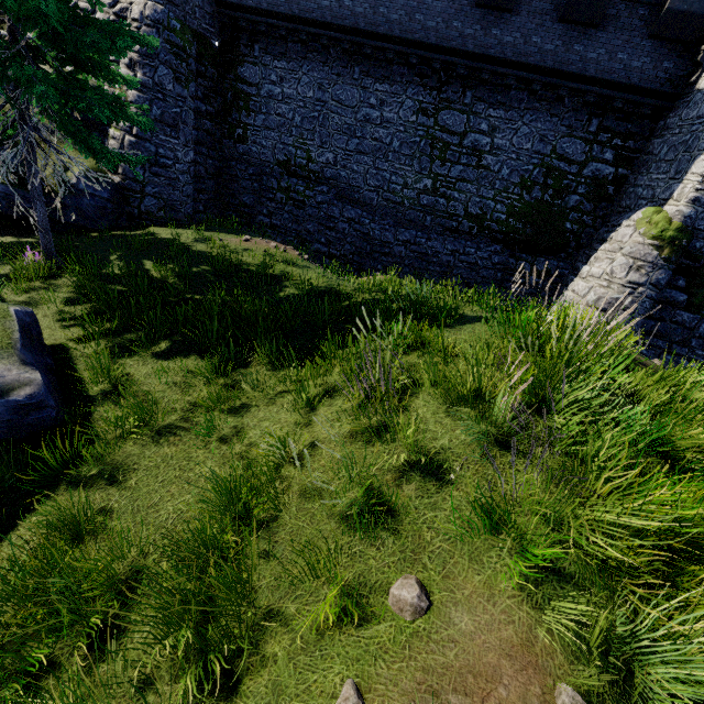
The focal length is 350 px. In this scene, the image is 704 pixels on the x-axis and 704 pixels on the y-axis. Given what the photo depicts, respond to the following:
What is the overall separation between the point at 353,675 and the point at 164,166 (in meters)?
17.7

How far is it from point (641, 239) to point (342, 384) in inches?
481

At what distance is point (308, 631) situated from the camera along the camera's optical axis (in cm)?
330

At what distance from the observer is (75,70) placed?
8.73 m

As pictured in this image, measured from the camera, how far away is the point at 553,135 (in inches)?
562

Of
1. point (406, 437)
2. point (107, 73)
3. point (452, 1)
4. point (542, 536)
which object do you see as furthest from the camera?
point (452, 1)

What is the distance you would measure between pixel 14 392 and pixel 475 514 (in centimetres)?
638

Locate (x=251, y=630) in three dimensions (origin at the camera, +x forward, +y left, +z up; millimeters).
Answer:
(3436, 982, -2722)

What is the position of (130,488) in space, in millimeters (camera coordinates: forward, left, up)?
(4902, 3087, -1907)

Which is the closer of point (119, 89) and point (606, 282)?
point (606, 282)

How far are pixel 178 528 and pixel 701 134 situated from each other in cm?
1726

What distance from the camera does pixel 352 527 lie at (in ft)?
12.2

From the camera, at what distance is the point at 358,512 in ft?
13.2

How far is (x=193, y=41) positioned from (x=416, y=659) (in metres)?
20.8

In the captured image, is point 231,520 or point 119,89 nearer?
point 231,520

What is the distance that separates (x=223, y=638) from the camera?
3.32 meters

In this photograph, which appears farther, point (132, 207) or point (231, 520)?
point (132, 207)

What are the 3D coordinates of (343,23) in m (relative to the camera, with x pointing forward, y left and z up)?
(14.47, 0.34, 13.50)

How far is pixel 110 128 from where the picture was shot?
47.1 ft

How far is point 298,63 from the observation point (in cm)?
1602

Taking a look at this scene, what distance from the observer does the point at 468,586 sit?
324 centimetres

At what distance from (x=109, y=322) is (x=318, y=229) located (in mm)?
11918

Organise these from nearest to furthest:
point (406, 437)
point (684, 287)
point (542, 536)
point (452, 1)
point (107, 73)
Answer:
point (542, 536), point (406, 437), point (107, 73), point (684, 287), point (452, 1)
